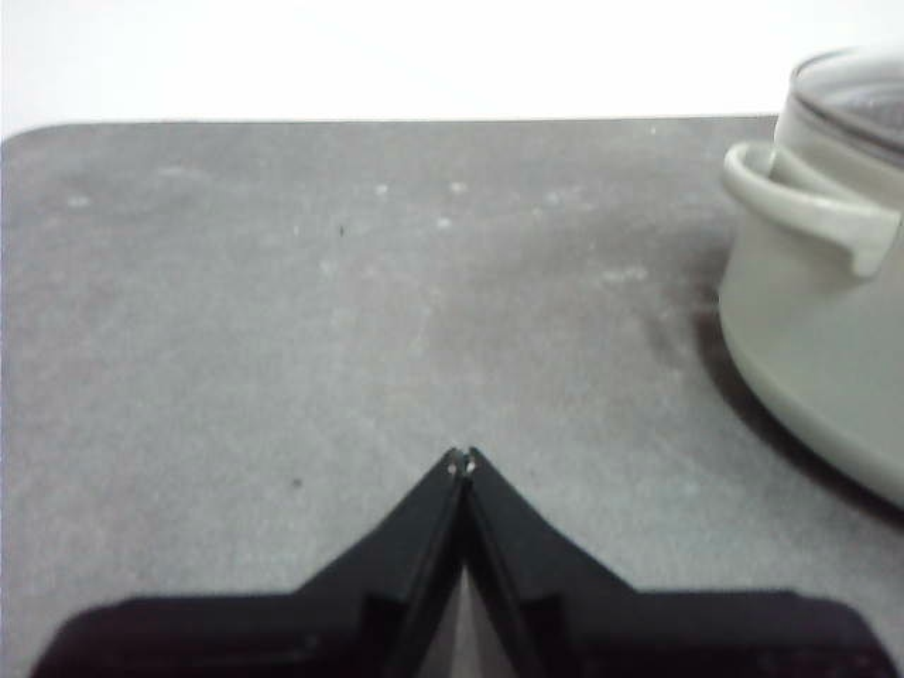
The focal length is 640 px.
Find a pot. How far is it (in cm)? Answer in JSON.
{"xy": [811, 295], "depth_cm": 24.7}
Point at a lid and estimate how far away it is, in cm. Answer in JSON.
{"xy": [852, 91], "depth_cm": 32.0}
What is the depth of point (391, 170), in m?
0.57
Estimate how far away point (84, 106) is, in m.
0.66
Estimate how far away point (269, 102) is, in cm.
67.7
